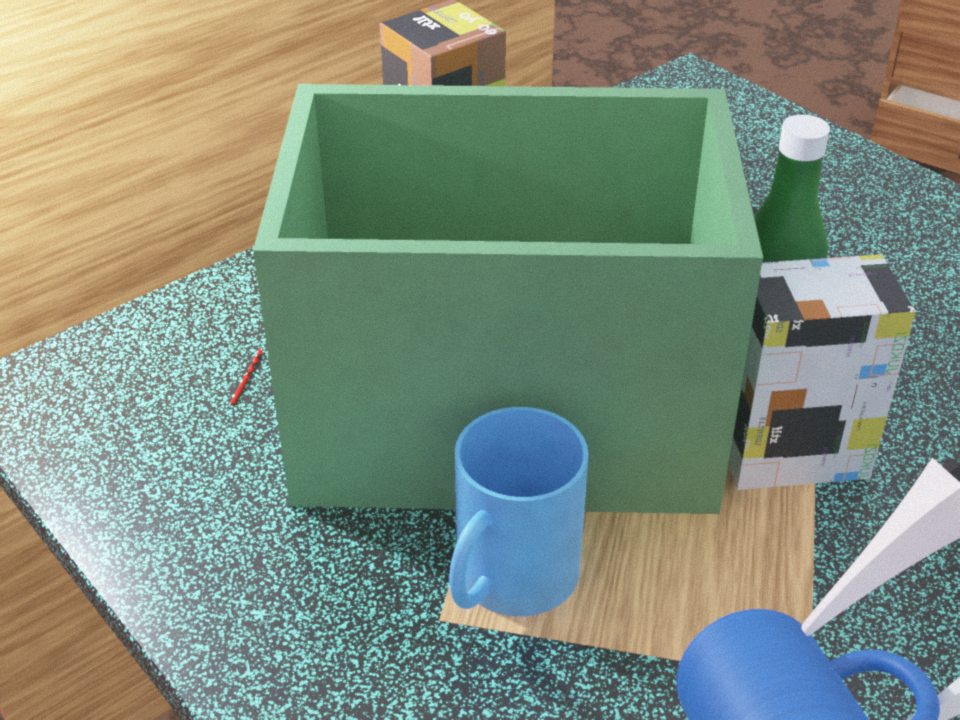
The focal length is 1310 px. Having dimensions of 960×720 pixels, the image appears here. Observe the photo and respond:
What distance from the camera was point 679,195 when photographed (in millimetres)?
965

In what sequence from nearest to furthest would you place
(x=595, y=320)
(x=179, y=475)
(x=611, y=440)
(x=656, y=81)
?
(x=595, y=320) < (x=611, y=440) < (x=179, y=475) < (x=656, y=81)

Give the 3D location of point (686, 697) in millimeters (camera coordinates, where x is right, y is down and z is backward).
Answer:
(99, 162, -633)

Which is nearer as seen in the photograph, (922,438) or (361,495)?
(361,495)

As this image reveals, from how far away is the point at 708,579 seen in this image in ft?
2.851

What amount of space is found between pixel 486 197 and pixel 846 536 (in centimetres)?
35.1

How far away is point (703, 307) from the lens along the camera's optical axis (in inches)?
31.31

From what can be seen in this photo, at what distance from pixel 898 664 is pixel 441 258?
338mm

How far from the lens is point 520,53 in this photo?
1593mm

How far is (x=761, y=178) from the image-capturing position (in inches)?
48.72

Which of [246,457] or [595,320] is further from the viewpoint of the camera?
[246,457]

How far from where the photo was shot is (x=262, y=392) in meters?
1.011

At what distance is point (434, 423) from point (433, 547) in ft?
0.294

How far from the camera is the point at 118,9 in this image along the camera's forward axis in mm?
1213

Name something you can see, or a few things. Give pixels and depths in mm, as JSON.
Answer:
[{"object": "box", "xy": [819, 371], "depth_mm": 863}]

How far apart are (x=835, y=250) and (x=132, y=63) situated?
676mm

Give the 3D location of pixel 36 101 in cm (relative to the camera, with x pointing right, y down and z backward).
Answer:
(-40.7, -23.7, -120.6)

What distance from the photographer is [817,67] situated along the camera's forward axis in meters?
3.170
